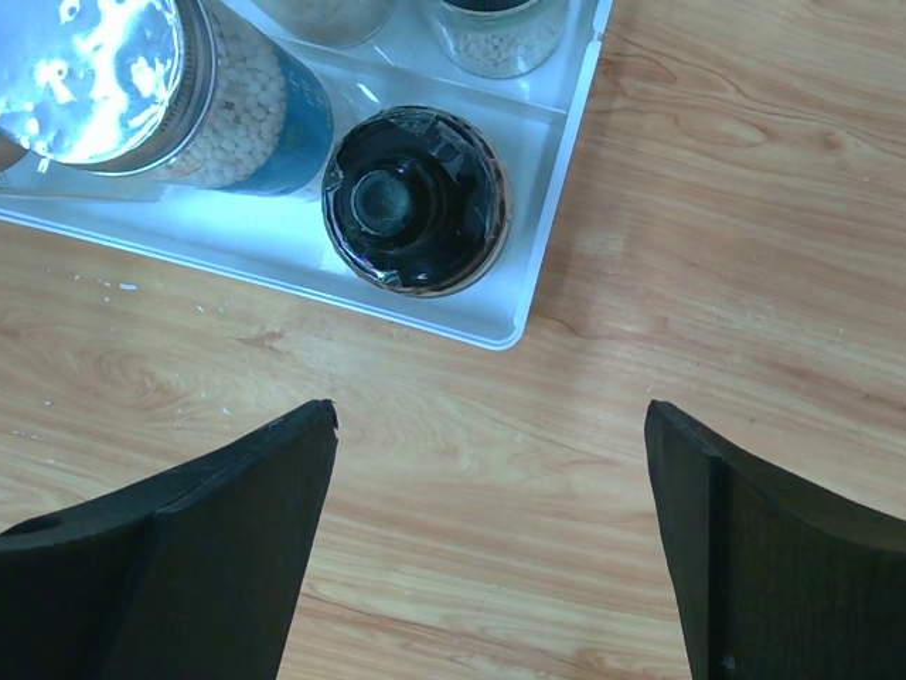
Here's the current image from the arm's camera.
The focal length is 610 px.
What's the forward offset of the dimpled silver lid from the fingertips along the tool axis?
approx. 6.0cm

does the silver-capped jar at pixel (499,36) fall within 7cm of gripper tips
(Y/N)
N

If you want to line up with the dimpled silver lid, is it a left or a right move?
left

